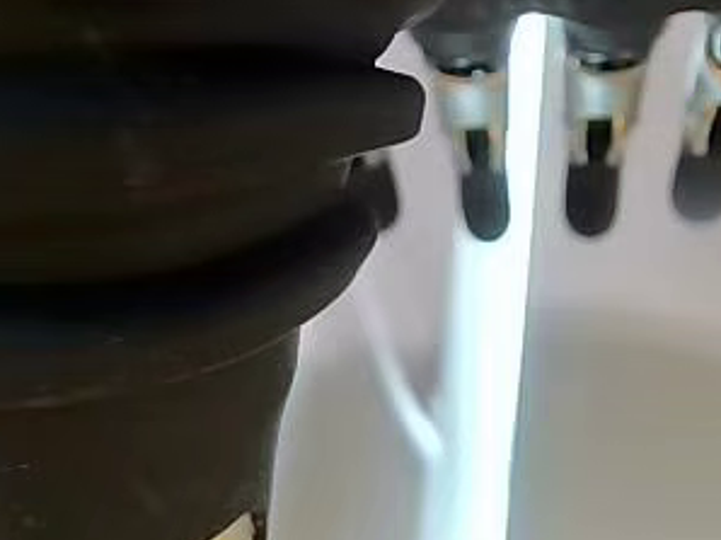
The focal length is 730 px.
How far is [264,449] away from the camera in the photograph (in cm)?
8.1

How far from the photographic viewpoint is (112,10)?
0.051 meters

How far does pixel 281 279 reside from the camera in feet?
0.221

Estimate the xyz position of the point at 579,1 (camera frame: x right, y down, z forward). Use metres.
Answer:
(0.026, -0.032, 0.084)

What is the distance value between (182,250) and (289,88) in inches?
0.63

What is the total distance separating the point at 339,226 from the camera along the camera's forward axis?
0.072m

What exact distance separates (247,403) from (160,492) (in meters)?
0.012

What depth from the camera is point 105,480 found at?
0.236 feet

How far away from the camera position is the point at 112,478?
7.2 cm

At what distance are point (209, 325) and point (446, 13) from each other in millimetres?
60

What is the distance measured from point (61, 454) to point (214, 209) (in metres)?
0.027

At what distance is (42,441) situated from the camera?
0.069 metres

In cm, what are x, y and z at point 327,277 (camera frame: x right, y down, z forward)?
(-0.3, 0.1, 7.1)

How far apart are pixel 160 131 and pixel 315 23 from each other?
0.55 inches

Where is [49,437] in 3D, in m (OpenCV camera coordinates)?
(-0.026, 0.015, 0.069)

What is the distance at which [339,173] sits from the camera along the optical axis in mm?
71

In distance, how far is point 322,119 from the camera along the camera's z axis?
6.2 cm
